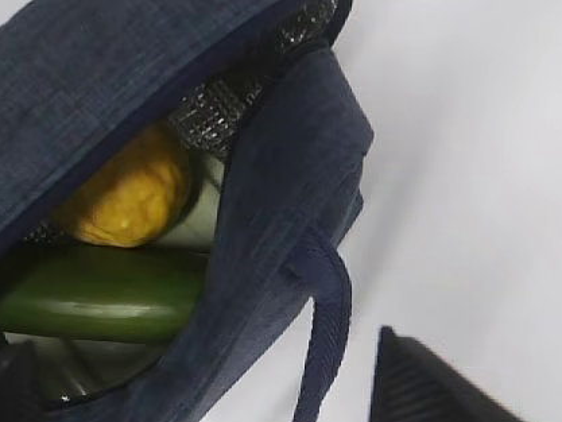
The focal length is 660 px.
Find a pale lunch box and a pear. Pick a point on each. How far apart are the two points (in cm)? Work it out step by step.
Pale lunch box: at (78, 366), depth ≈ 29.1 cm
Pear: at (127, 194), depth ≈ 26.9 cm
Offset across the image ≈ 7.8 cm
Depth offset = 29.1 - 26.9 = 2.2 cm
Straight-line distance = √(offset across the image² + depth offset²) = √(7.8² + 2.2²) = 8.1 cm
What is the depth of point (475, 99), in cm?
39.5
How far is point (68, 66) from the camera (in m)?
0.194
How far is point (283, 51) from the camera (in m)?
0.245
